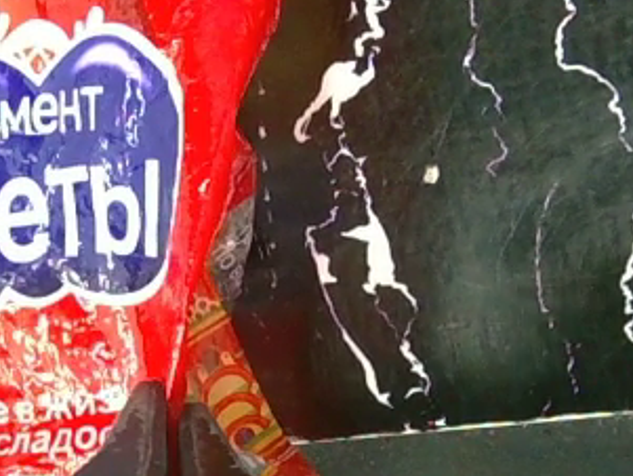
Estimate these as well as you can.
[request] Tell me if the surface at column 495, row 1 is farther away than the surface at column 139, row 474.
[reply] Yes.
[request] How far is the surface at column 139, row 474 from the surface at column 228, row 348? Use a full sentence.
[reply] Between the surface at column 139, row 474 and the surface at column 228, row 348, the distance is 5.7 cm.
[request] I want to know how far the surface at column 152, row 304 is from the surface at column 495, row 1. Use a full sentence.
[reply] The surface at column 152, row 304 and the surface at column 495, row 1 sit about 9.5 cm from each other.
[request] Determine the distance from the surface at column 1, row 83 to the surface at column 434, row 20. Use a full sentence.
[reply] A string stretched from the surface at column 1, row 83 to the surface at column 434, row 20 would measure 9.1 cm.
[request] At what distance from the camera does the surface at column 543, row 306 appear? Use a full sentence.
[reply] The surface at column 543, row 306 is at a depth of 17.1 cm.
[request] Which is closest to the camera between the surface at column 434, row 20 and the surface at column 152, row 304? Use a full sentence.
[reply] In this photo, of the surface at column 434, row 20 and the surface at column 152, row 304, the one closer to the camera is the surface at column 152, row 304.
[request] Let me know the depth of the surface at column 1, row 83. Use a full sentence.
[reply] The estimated depth of the surface at column 1, row 83 from the camera is 15.7 cm.
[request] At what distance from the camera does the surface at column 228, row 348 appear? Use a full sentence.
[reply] The depth at the surface at column 228, row 348 is 15.8 cm.
